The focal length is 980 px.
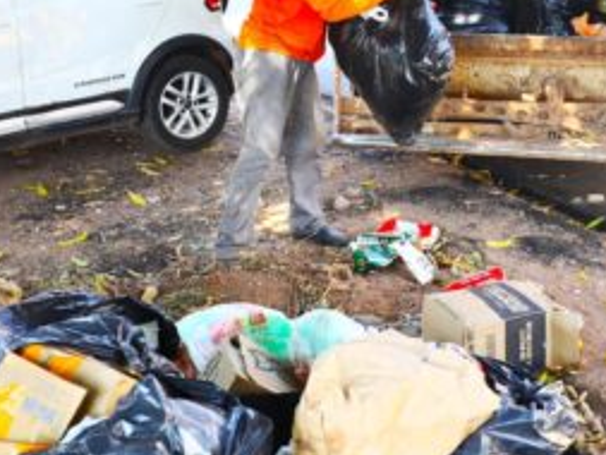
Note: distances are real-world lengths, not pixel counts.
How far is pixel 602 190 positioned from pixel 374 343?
335cm

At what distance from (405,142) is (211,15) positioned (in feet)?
6.07

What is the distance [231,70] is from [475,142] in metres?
1.92

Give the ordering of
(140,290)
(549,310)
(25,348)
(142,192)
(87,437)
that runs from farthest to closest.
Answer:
(142,192), (140,290), (549,310), (25,348), (87,437)

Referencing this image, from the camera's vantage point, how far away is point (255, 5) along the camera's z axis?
4.20 m

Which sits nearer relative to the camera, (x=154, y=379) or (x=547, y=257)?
(x=154, y=379)

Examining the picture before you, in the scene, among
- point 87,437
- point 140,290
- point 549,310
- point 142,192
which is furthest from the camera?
point 142,192

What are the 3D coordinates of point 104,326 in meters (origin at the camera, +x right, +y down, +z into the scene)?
(-0.47, 0.23, 2.55)

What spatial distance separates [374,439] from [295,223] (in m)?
2.47

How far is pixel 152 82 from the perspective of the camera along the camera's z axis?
5.71 m

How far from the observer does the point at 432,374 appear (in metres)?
2.27

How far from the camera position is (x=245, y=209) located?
14.2ft

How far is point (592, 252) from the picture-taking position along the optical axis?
4384 mm

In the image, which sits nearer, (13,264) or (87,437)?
(87,437)

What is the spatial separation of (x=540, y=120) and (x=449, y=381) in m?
2.82

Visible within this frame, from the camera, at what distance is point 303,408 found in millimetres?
2263

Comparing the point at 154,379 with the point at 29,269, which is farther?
the point at 29,269

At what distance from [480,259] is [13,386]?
101 inches

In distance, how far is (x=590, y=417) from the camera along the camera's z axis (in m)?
2.99

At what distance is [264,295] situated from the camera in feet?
13.0

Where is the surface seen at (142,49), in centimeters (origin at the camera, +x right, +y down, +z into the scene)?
(-87, -100, 557)

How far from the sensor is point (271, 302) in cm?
391

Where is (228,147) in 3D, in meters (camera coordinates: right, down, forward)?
(-0.44, -0.51, 6.22)
